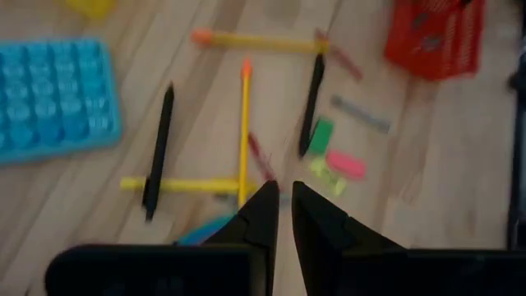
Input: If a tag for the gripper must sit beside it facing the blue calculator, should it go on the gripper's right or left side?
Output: Left.
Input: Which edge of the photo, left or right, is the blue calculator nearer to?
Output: Left.
